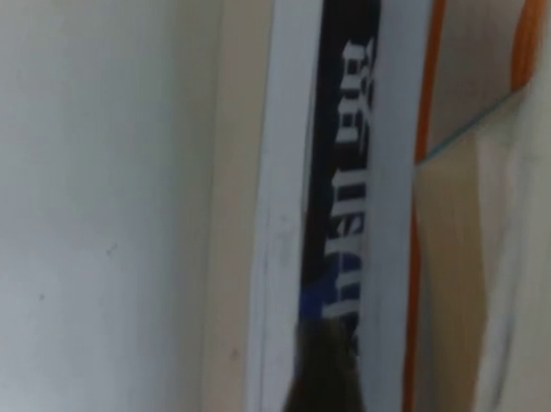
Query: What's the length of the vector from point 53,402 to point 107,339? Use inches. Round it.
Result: 1
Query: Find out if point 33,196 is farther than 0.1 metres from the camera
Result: Yes
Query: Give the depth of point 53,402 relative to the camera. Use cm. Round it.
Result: 23
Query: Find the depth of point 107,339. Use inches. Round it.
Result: 10
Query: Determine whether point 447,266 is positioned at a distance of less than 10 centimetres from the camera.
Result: No
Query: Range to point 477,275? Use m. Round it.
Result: 0.22
